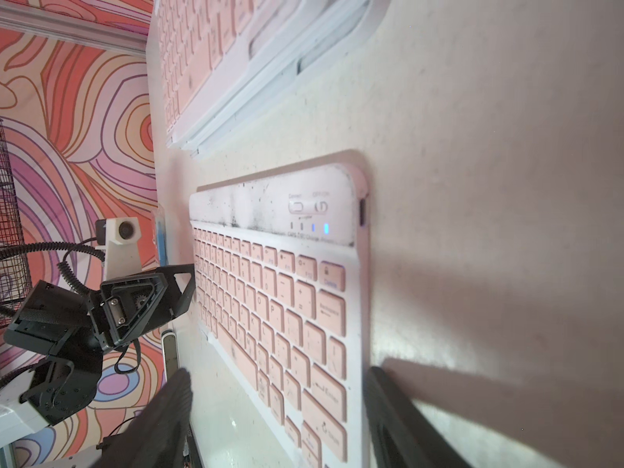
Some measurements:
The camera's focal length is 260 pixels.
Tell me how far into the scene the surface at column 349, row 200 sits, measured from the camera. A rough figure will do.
10cm.

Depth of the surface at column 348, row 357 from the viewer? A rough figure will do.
11cm.

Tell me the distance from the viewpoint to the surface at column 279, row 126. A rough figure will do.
14cm.

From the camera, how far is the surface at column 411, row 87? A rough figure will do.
8cm.

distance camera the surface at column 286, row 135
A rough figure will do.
13cm.

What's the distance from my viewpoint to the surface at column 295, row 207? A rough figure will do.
13cm.

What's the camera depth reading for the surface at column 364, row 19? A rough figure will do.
9cm.

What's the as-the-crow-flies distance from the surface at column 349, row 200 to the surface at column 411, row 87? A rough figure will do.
4cm.

